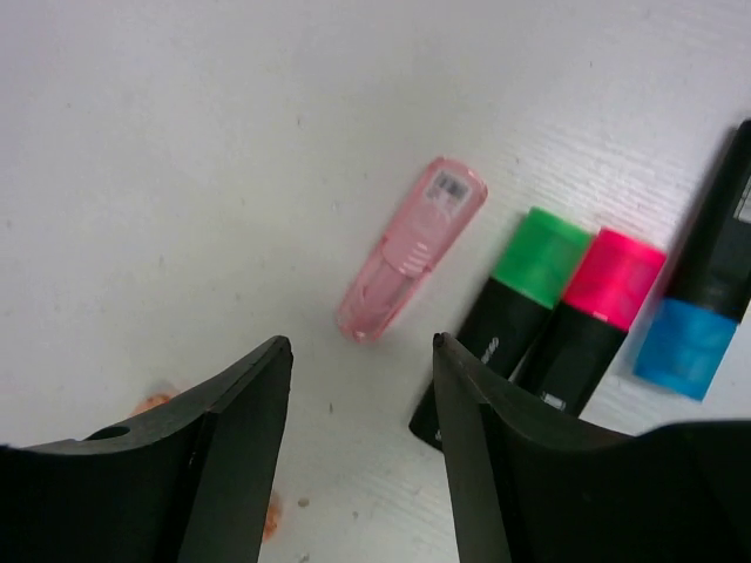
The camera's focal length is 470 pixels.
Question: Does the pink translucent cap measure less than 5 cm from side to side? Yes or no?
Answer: Yes

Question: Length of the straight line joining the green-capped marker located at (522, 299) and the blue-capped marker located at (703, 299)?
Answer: 6.3 cm

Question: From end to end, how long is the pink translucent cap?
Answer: 8.6 cm

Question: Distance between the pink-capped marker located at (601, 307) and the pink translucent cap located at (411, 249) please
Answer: 7.5 cm

